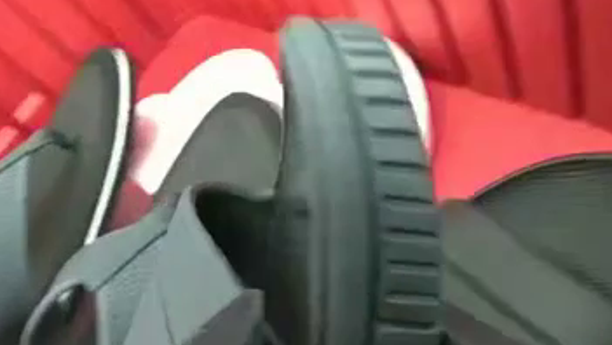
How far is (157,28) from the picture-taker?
0.455 meters

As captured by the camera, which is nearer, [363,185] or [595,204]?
[363,185]

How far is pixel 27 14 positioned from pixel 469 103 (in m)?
0.300

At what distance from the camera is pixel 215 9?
448mm

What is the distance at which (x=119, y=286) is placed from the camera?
20.7 centimetres

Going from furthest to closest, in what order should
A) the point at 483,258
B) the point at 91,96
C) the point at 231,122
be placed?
the point at 91,96, the point at 231,122, the point at 483,258

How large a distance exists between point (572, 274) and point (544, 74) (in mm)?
107

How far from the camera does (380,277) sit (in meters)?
0.077

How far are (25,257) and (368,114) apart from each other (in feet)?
0.762

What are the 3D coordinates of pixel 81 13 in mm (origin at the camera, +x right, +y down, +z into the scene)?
(-164, -116, 412)

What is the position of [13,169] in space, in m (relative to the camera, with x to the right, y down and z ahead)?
(-0.146, -0.001, 0.274)

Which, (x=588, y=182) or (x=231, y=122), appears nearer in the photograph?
(x=588, y=182)

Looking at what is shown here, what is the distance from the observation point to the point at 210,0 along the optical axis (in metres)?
0.445

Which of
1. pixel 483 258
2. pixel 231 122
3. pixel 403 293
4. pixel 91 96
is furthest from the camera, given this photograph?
pixel 91 96

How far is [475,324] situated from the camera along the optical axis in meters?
0.088

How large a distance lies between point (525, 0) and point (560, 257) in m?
0.105

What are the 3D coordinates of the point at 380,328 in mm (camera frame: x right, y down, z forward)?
(10, 22, 78)

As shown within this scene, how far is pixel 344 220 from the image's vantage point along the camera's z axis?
79mm

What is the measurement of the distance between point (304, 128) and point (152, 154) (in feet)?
0.758

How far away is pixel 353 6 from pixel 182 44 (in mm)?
186

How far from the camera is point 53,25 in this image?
401mm

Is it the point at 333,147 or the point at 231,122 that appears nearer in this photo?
the point at 333,147

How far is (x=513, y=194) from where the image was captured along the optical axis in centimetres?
22.6
